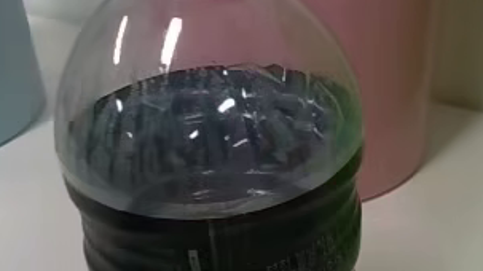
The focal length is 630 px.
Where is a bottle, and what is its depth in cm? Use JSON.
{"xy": [211, 157], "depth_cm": 11.6}
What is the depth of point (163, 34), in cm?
11.8
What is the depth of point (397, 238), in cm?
29.2
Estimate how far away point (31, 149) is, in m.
0.387
